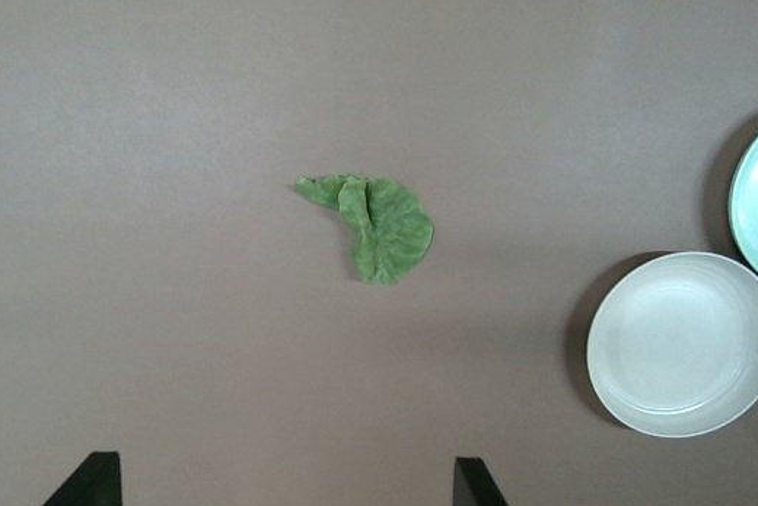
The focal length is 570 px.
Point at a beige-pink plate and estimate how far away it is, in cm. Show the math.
Location: (684, 344)
Edges: (684, 253), (684, 436)
Size in the image = 436 - 253 = 183 px
Real size ≈ 19.8 cm
Depth = focal length · real size / size in the image = 570 · 19.8 / 183 = 61.7 cm
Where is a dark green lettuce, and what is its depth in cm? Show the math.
Location: (378, 225)
Edges: (341, 174), (411, 269)
Size in the image = √((411 - 341)² + (269 - 174)²) = 118 px
Real size ≈ 12.2 cm
Depth = focal length · real size / size in the image = 570 · 12.2 / 118 = 58.9 cm
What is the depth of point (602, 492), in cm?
63.0
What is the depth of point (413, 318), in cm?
60.3
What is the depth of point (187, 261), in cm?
59.8
